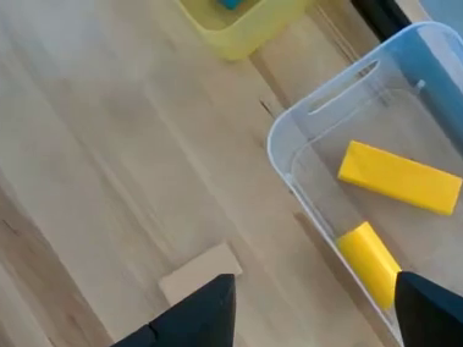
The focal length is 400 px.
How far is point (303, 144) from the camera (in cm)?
32.5
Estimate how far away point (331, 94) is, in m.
0.326
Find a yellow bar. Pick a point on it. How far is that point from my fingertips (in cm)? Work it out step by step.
Where the fingertips would meet: pixel (319, 288), depth ≈ 10.9 cm
Yellow bar: pixel (368, 257), depth ≈ 28.7 cm
Ahead = object depth − fingertip depth = 28.7 − 10.9 = 17.8 cm
Right of the fingertips ≈ 5.3 cm
Down from the fingertips ≈ 0.8 cm
Straight-line distance = √(ahead² + right² + down²) = √(17.8² + 5.3² + 0.8²) = 18.6 cm
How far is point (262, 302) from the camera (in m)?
0.320
